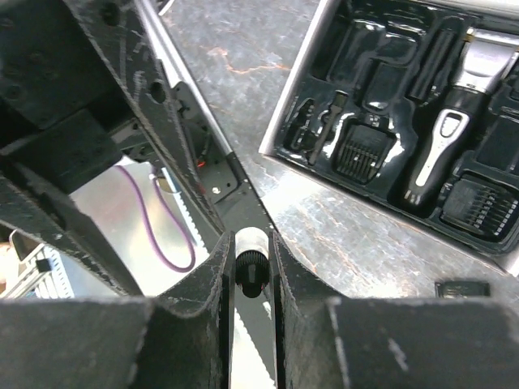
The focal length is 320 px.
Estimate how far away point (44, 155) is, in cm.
14.8
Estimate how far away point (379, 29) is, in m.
0.363
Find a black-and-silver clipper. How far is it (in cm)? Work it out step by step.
Location: (489, 56)
Opposite edges: (430, 198), (497, 32)
Span in the image = √((497 − 430)² + (198 − 32)²) = 179 px
True span ≈ 16.3 cm
Depth = focal length × true span / span in the image = 320 × 16.3 / 179 = 29.1 cm
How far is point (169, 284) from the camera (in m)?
0.526
